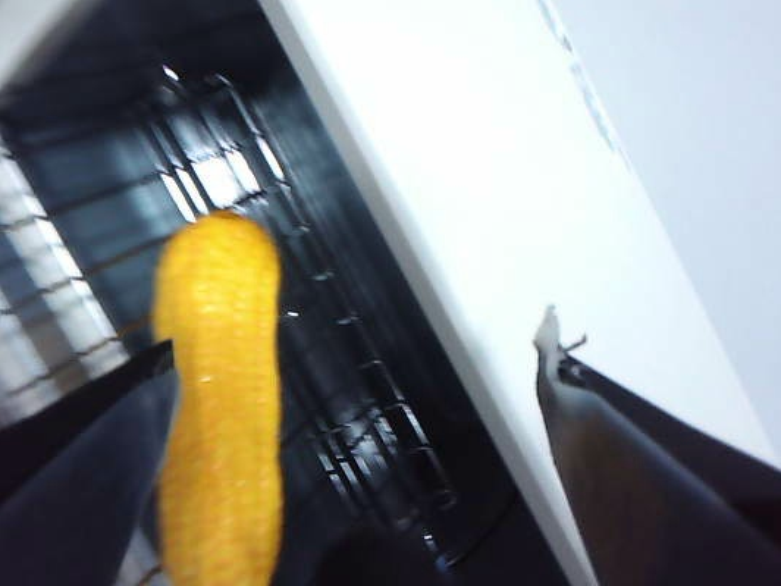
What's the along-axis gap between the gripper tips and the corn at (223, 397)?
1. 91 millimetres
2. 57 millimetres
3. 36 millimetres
2. 57 millimetres
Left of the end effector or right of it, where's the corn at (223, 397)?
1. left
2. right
1. left
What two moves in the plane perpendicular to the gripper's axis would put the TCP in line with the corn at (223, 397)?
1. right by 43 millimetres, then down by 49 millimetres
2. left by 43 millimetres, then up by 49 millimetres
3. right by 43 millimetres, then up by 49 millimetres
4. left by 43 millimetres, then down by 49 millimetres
4. left by 43 millimetres, then down by 49 millimetres
